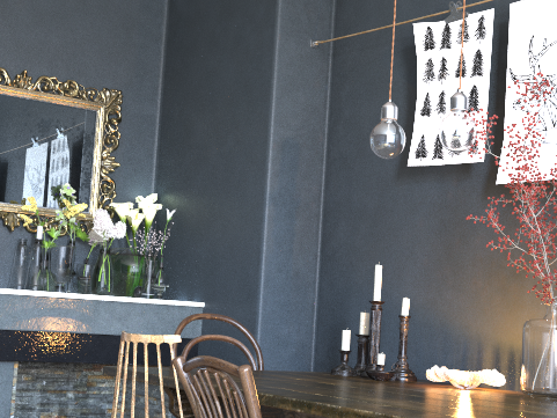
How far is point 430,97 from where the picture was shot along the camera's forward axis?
3927 millimetres

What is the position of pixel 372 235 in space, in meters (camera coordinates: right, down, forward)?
(0.39, 0.11, 4.29)

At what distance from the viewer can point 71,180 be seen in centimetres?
511

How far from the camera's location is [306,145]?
4580 millimetres

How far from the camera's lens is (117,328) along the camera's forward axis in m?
4.57

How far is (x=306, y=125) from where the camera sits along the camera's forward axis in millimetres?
4588

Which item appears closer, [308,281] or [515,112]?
[515,112]

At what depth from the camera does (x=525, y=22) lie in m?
3.55

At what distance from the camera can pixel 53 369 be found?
4978 millimetres

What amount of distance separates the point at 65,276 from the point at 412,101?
1.86m

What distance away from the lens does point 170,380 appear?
298 centimetres

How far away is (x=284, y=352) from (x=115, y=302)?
0.79m

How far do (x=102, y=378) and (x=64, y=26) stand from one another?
1.76 m

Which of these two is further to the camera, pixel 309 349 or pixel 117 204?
pixel 117 204

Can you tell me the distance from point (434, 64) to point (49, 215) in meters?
2.11

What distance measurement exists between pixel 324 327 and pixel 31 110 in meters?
1.80

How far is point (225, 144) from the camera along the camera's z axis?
4.80 m

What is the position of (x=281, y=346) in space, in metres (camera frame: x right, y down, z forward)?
(0.02, 0.60, 4.45)

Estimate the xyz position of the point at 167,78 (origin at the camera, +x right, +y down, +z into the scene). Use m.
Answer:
(-0.58, -0.68, 5.40)

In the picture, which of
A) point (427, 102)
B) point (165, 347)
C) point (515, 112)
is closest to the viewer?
point (515, 112)

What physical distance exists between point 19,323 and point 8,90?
1237 mm

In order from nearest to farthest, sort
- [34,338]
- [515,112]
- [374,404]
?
[374,404] → [515,112] → [34,338]
